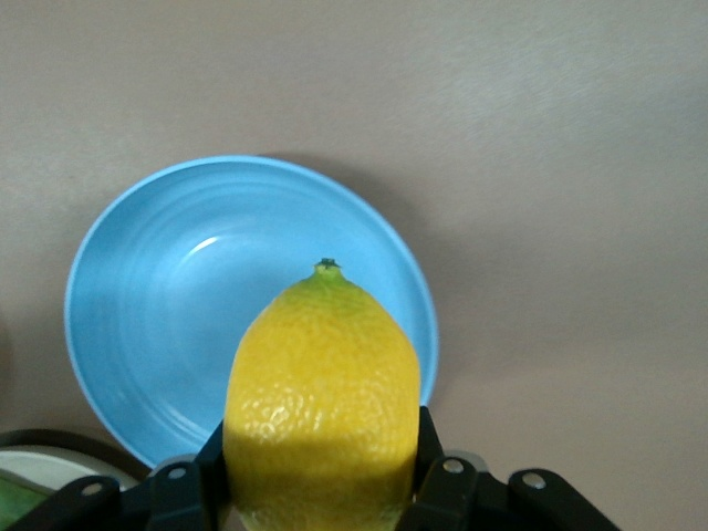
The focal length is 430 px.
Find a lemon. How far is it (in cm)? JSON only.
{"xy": [321, 405], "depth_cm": 10.5}
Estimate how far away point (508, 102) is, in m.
0.211
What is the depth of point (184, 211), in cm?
22.4
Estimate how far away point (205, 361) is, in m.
0.251
